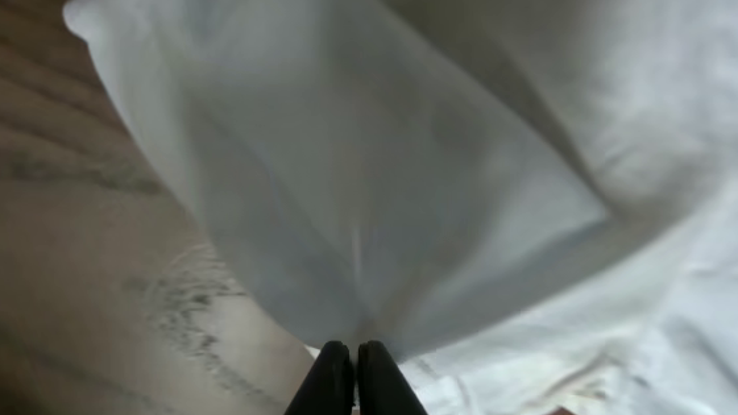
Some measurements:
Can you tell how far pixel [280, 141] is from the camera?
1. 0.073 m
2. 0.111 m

2

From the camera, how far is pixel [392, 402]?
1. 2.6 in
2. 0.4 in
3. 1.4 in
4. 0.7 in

1

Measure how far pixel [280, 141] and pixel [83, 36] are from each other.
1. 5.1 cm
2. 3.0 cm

1

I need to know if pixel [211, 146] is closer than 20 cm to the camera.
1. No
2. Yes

2

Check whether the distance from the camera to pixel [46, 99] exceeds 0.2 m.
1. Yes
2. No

2

